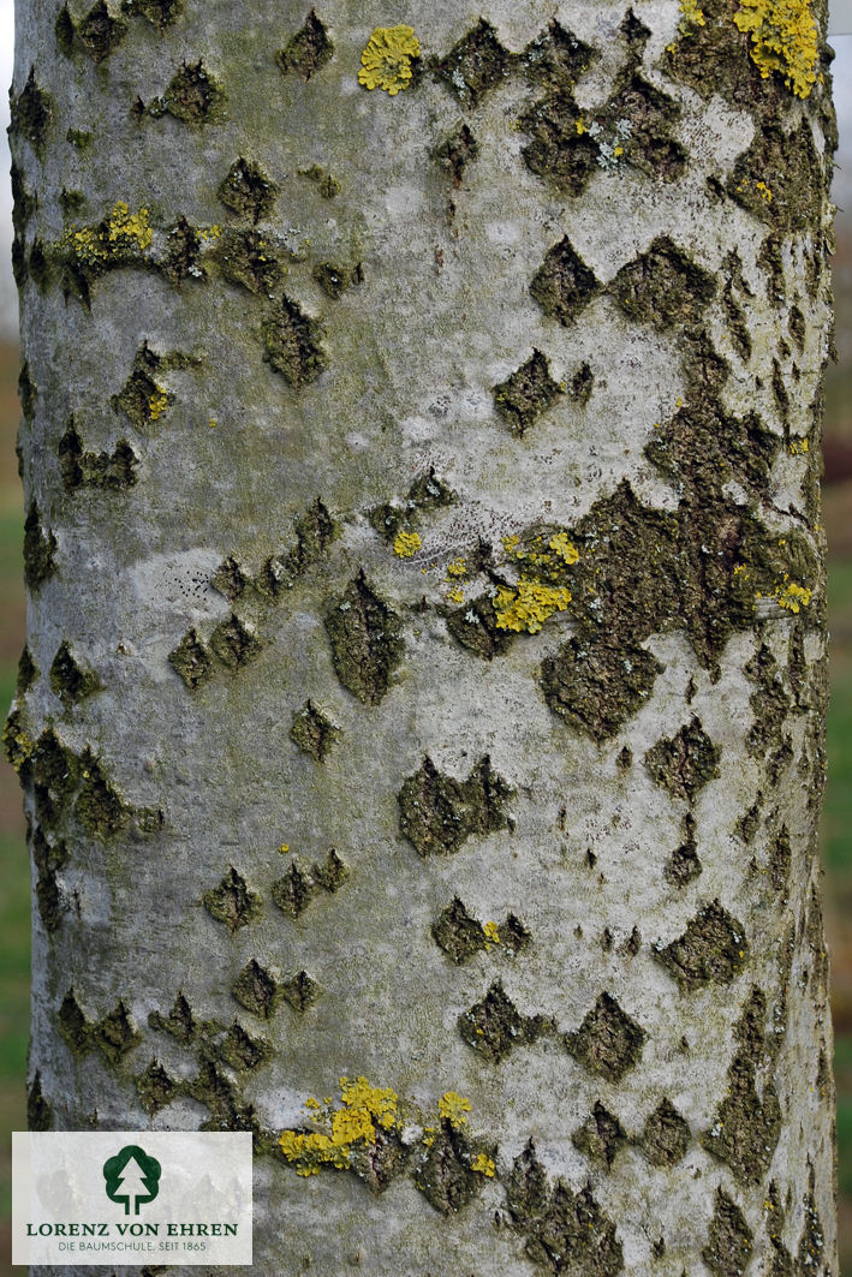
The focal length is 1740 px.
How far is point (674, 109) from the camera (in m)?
0.523
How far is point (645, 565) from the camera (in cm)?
53.3
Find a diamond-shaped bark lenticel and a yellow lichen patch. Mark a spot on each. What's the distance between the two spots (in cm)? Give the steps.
Diamond-shaped bark lenticel: pixel (451, 807), depth ≈ 52.8 cm
Yellow lichen patch: pixel (340, 1127), depth ≈ 53.5 cm
Offset in the image plane ≈ 10.5 cm
Depth offset = 53.5 − 52.8 = 0.7 cm
Distance = √(offset in the image plane² + depth offset²) = √(10.5² + 0.7²) = 10.5 cm
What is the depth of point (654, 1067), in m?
0.539
